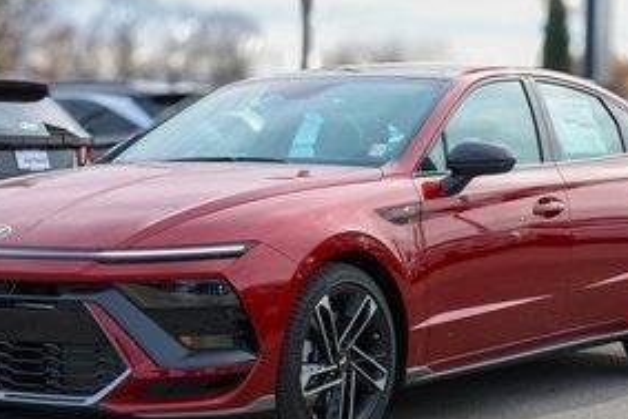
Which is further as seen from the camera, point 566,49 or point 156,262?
point 566,49

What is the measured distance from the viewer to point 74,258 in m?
6.73

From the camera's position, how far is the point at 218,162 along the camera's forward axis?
7896mm

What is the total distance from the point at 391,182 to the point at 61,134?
220 inches

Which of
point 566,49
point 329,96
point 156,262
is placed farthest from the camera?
point 566,49

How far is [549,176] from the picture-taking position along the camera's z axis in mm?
8467

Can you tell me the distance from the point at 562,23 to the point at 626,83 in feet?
149

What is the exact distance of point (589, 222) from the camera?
8.62 metres

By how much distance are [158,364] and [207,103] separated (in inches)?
91.8

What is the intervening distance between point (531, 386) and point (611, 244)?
81 centimetres

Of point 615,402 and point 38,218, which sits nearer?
point 38,218

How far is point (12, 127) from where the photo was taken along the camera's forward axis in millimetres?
12509

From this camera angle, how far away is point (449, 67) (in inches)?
335

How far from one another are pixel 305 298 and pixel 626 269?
8.20 ft

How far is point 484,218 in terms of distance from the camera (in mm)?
7920

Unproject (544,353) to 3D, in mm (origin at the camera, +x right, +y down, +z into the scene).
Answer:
(1046, 654, 8440)

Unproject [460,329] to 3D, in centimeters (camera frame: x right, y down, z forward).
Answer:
(61, 50, 781)

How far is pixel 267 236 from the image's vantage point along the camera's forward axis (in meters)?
6.87

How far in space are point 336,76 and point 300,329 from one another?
6.15ft

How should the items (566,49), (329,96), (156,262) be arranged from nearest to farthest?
(156,262), (329,96), (566,49)

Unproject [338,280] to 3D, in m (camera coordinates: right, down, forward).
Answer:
(0.09, 0.27, 7.11)

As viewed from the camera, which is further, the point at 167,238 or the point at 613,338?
the point at 613,338

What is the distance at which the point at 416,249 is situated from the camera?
24.6 ft
